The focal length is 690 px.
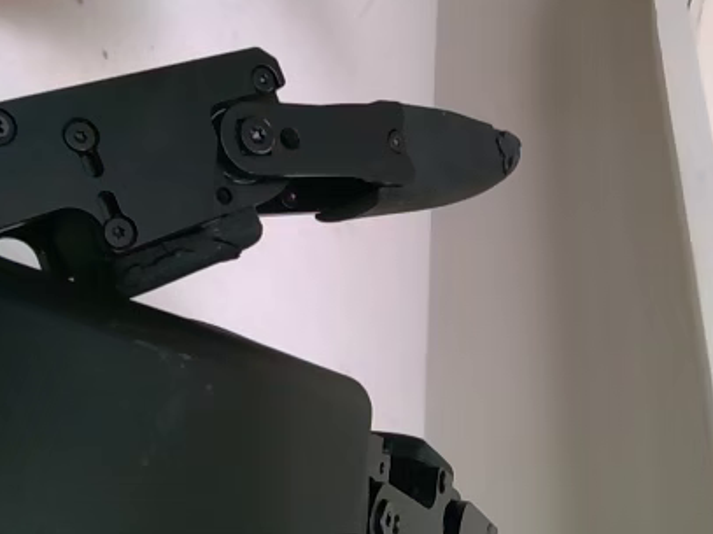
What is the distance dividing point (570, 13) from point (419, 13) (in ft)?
0.806

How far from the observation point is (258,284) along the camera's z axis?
0.423 m

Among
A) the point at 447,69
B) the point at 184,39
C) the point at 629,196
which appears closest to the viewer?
the point at 184,39

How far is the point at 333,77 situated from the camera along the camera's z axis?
559 millimetres

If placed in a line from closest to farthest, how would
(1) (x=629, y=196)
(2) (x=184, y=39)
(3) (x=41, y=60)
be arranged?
(3) (x=41, y=60), (2) (x=184, y=39), (1) (x=629, y=196)

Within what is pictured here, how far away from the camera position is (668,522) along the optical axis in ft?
2.337

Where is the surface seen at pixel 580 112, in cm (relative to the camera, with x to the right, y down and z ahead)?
(28.5, -19.8, 88.5)

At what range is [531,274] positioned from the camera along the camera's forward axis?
840 millimetres

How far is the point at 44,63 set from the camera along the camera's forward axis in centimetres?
26.5

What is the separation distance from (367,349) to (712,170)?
36.9cm

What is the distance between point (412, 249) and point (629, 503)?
13.24 inches

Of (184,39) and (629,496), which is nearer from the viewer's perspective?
(184,39)

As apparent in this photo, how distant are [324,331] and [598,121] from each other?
53.9cm

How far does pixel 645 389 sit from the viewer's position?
75.7cm

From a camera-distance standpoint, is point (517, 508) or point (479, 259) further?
point (479, 259)

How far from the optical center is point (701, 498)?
70.7 centimetres

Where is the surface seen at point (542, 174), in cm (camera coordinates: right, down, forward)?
(23.2, -11.8, 87.5)

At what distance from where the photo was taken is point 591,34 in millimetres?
917

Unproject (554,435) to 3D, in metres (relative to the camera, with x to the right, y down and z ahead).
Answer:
(0.214, 0.181, 0.778)

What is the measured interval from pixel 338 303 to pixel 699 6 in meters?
0.678

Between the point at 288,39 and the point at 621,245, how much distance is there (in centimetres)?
50.5

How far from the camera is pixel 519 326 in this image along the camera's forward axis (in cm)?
82.7

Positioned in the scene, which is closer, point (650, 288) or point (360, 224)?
point (360, 224)
